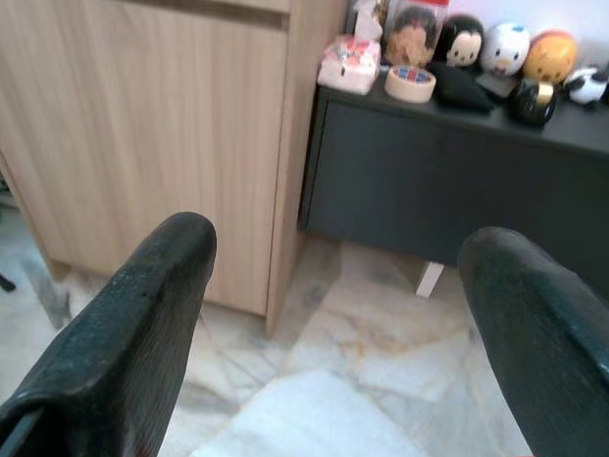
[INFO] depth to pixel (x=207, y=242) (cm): 10
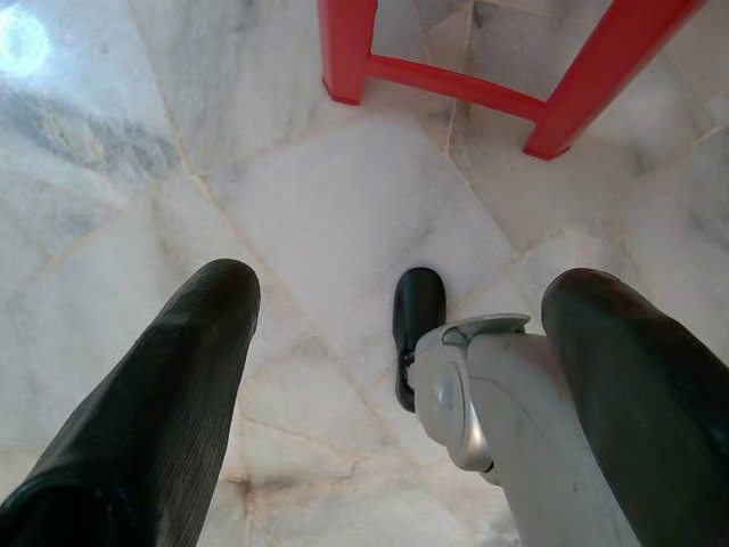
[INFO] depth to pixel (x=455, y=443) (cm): 29
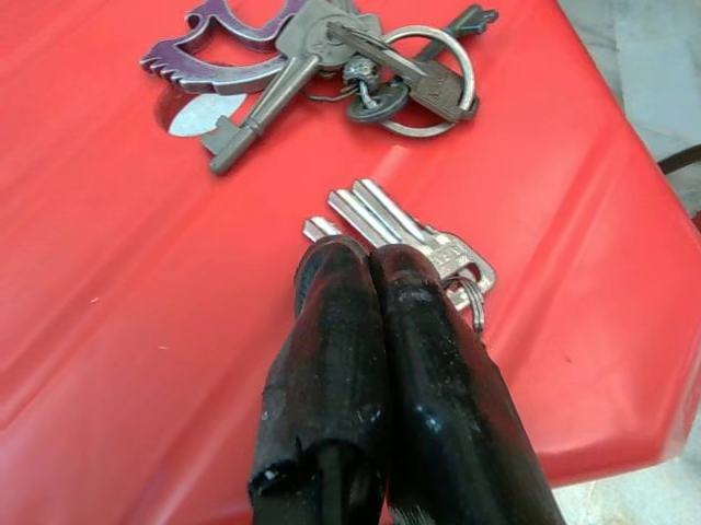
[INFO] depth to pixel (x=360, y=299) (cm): 7
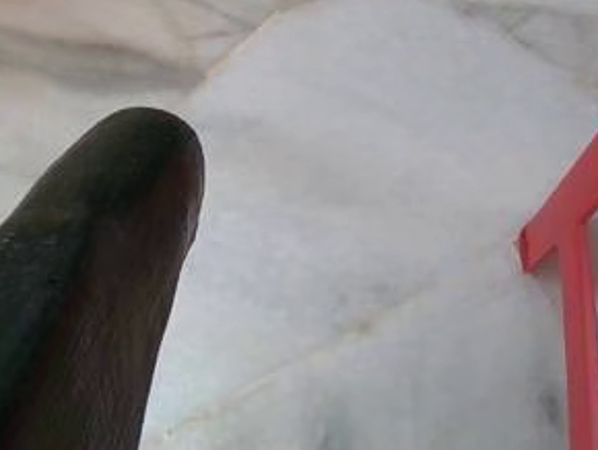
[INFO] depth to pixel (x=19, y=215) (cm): 8
